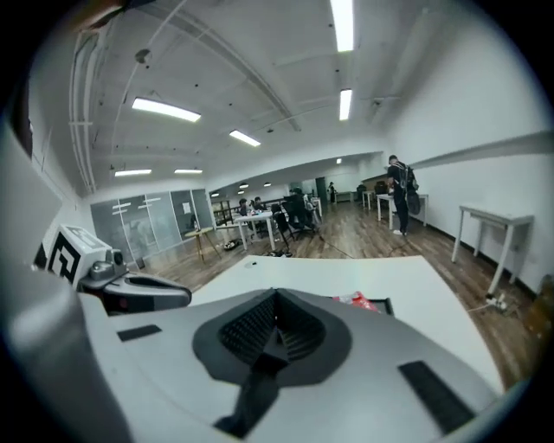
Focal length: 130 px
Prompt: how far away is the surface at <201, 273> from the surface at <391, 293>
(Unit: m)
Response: 2.63 m

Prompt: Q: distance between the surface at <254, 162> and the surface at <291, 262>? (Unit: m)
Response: 4.88 m

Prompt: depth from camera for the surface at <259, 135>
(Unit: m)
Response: 3.83 m

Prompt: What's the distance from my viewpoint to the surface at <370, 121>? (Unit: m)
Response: 2.93 m

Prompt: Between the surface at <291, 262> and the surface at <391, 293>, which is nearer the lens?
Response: the surface at <391, 293>

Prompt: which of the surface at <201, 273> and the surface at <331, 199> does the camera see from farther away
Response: the surface at <331, 199>

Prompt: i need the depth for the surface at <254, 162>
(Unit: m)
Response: 4.61 m

